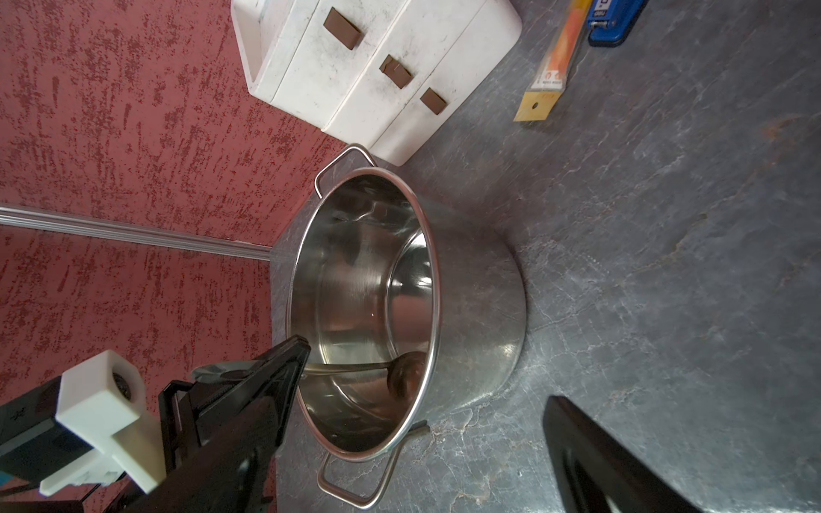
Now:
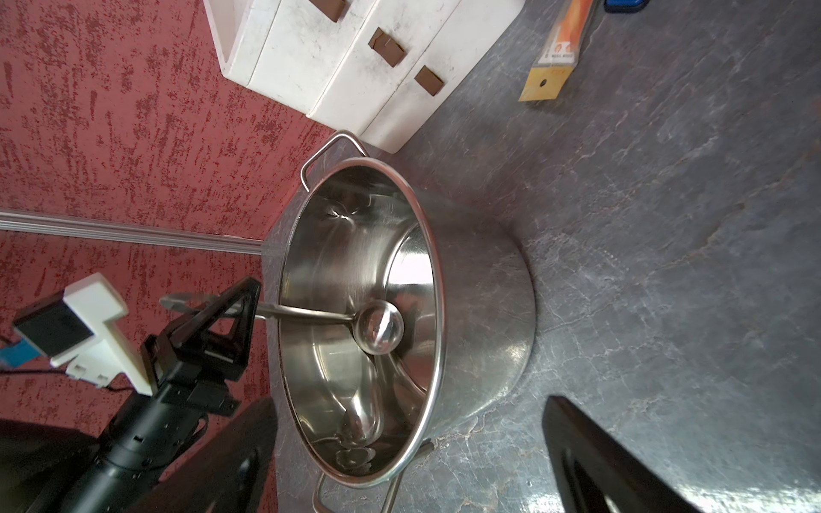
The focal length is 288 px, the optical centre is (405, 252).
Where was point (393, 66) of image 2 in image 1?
[401, 87]
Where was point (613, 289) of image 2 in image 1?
[595, 290]
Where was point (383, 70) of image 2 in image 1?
[392, 91]
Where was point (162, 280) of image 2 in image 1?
[175, 281]
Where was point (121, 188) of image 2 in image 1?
[144, 193]
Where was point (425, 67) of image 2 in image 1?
[430, 89]
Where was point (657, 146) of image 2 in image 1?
[634, 163]
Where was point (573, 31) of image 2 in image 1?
[561, 61]
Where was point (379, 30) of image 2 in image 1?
[389, 56]
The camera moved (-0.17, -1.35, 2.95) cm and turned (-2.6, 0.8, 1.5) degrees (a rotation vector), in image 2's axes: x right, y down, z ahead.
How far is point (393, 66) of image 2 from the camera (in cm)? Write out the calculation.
In image 1: (401, 87)
Lens distortion: small, but non-square pixels can throw off triangulation
Estimated depth ~ 34.2 cm
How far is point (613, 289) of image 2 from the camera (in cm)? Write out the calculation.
In image 1: (595, 290)
Lens distortion: small
Without the rotation = (595, 290) rotated by (2.6, -0.8, -1.5) degrees = (589, 272)
Shift in x = 589 - 613 = -24 px
Pixels from centre = 589 - 405 = 184 px
Depth = (focal length * move right - pixels from centre * move ahead) / shift = (288 * (-0.17) - 184 * 2.95) / (-24) = (-48.96 - 542.8) / (-24) = -591.76 / (-24) = 24.7 cm
